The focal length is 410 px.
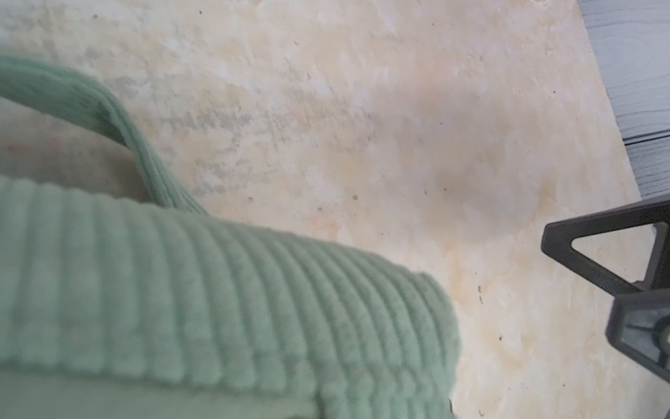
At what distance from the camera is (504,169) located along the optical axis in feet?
1.07

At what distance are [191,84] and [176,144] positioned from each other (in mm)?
28

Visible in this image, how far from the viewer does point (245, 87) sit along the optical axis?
0.664ft

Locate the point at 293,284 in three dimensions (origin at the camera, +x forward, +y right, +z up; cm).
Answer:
(6.7, -0.6, -1.1)

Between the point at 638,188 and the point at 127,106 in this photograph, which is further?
the point at 638,188

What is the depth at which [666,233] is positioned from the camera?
190 millimetres

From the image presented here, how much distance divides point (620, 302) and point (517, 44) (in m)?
0.34

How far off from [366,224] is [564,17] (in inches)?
16.35

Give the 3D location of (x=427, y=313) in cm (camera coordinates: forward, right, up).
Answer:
(7.3, 1.7, -1.7)

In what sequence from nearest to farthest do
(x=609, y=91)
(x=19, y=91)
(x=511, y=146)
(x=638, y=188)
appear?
(x=19, y=91) < (x=511, y=146) < (x=638, y=188) < (x=609, y=91)

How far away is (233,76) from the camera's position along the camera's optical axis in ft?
0.66

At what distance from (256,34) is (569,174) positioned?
13.03 inches

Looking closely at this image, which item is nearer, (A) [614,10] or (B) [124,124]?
(B) [124,124]

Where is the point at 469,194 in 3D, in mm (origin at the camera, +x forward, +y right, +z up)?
(292, 99, 10)

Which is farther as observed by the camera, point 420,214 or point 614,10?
point 614,10

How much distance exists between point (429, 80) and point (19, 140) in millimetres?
240

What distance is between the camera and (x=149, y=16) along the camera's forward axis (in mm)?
182

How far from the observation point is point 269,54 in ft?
0.71

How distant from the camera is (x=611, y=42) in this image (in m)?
0.54

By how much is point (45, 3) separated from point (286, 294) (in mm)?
162

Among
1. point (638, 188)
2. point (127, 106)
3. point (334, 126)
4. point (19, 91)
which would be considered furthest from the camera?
point (638, 188)

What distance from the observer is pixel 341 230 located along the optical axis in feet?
0.72

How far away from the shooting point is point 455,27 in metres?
0.33
